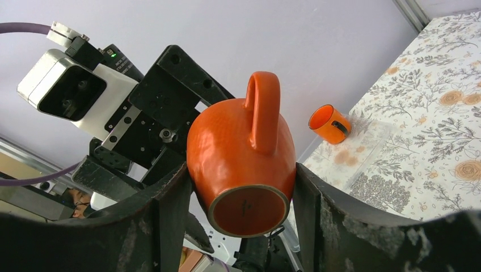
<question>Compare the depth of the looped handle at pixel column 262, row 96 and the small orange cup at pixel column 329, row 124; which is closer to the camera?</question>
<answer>The looped handle.</answer>
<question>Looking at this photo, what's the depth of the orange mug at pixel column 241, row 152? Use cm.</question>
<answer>Its depth is about 11.1 cm.</answer>
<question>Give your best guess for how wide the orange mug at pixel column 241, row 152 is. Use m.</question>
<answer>Somewhere near 0.055 m.</answer>
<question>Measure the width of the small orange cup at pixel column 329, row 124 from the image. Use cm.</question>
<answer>Probably around 8.1 cm.</answer>
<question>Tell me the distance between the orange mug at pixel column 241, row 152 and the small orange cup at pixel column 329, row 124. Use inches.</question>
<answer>Estimated: 23.6 in.</answer>
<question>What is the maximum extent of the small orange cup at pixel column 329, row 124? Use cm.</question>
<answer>That's around 11.7 cm.</answer>
